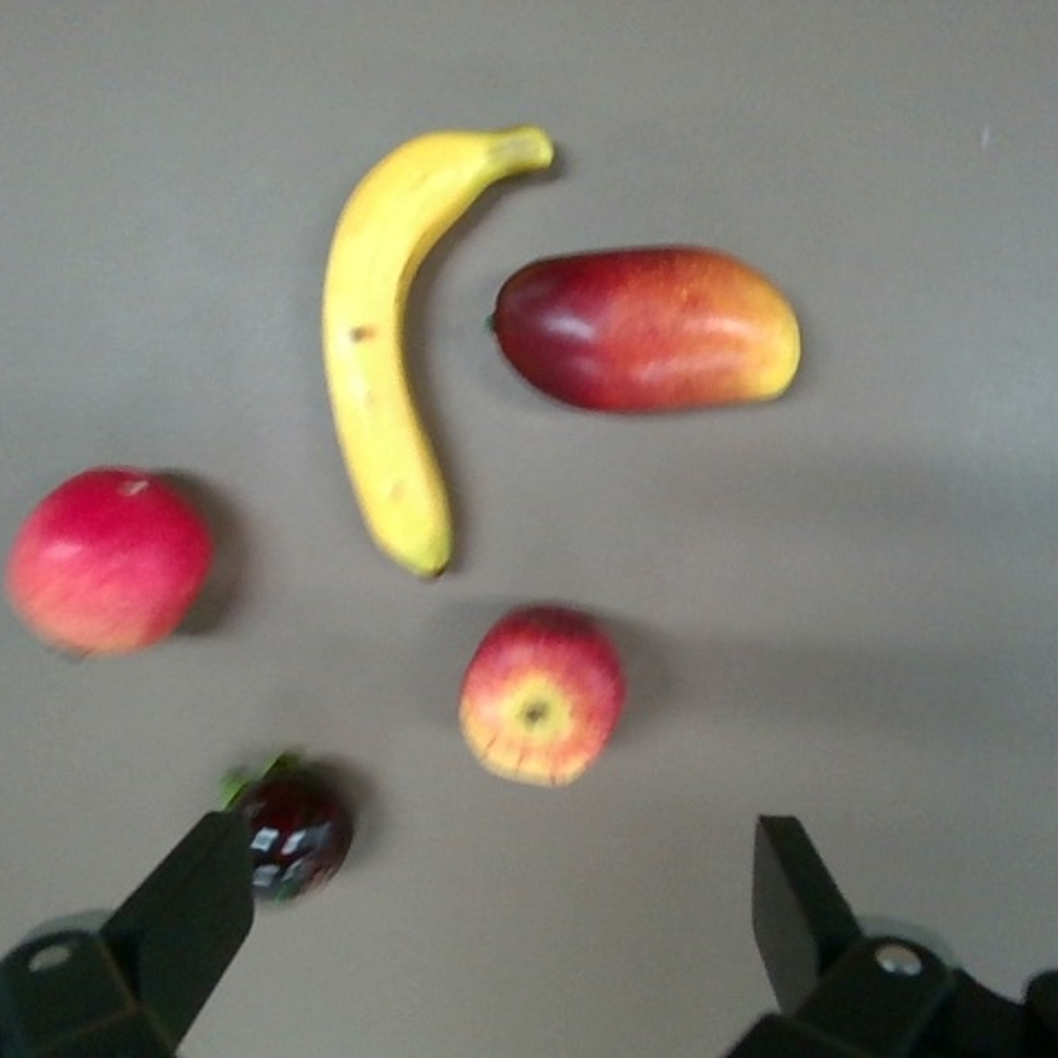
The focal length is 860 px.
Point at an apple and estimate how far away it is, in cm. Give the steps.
Location: (541, 688)
Endpoints: (470, 659), (612, 730)
Apparent span = sqrt((612 - 470)**2 + (730 - 659)**2) = 159 px
Physical span ~ 6.5 cm
Depth = focal length * physical span / apparent span = 860 * 6.5 / 159 = 35.2 cm
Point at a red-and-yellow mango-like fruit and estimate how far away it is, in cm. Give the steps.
Location: (644, 329)
Endpoints: (497, 338), (796, 320)
Apparent span = sqrt((796 - 497)**2 + (338 - 320)**2) = 300 px
Physical span ~ 11.7 cm
Depth = focal length * physical span / apparent span = 860 * 11.7 / 300 = 33.5 cm
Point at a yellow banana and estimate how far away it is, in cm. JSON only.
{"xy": [428, 181], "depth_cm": 34.2}
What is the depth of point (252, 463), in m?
0.399
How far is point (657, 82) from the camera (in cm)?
35.8
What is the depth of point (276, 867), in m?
0.375
